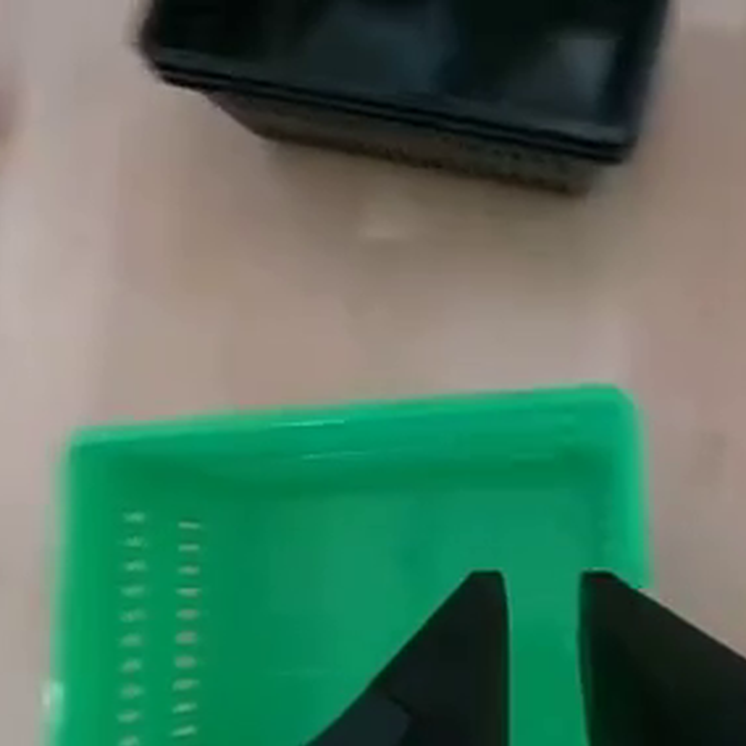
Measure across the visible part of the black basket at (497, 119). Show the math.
True size ≈ 13.7 cm
Opposite edges: (211, 95), (644, 95)
Size in the image = 644 − 211 = 433 px
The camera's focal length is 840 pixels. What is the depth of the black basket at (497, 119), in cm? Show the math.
Distance from the camera = focal length × true size ÷ size in the image = 840 × 13.7 ÷ 433 = 26.6 cm
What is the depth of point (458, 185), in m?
0.306
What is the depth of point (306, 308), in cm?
30.5
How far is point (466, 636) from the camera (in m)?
0.082
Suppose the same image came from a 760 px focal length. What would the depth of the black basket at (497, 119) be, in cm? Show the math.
Distance from the camera = focal length × true size ÷ size in the image = 760 × 13.7 ÷ 433 = 24.0 cm
